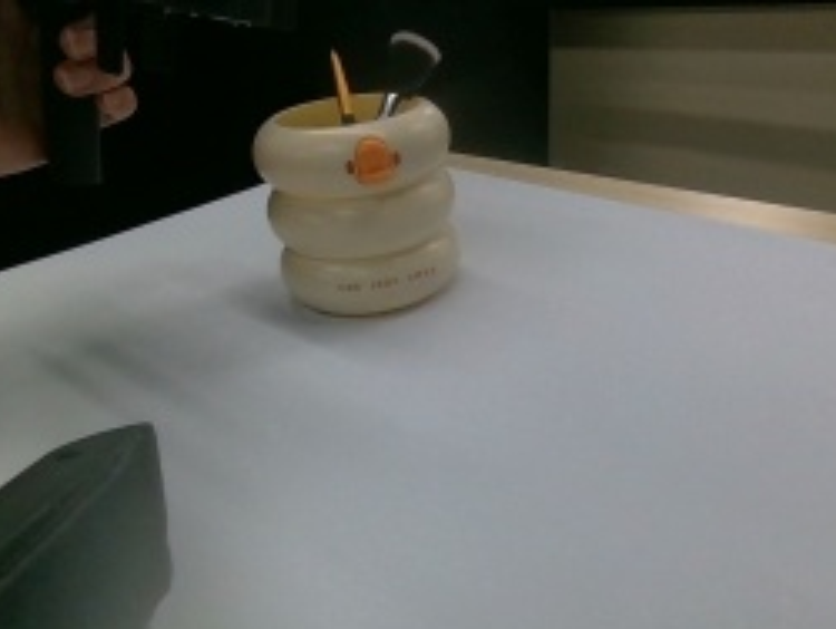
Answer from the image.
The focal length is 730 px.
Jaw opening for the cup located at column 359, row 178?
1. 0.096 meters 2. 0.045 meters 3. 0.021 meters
1
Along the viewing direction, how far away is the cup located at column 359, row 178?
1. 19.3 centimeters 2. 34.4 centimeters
2
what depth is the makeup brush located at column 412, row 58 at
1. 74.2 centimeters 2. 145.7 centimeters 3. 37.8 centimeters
3
